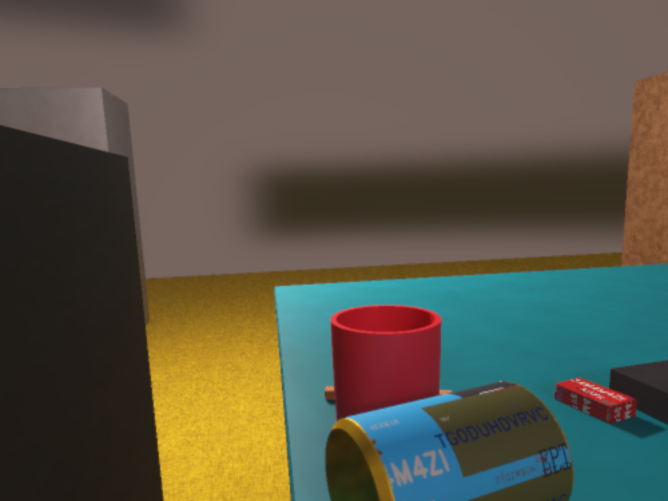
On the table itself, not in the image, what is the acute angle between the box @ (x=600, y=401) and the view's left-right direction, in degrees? 65
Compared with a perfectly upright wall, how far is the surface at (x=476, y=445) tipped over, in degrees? 46
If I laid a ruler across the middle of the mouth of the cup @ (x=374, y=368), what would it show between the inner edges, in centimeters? 7.5
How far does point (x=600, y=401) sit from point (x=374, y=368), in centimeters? 18.9
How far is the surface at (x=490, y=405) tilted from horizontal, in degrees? 15
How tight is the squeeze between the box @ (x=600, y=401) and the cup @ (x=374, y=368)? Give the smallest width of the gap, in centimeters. 11.4
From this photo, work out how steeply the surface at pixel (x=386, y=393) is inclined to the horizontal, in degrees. 89
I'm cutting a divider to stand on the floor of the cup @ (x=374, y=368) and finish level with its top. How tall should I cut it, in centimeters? 8.3
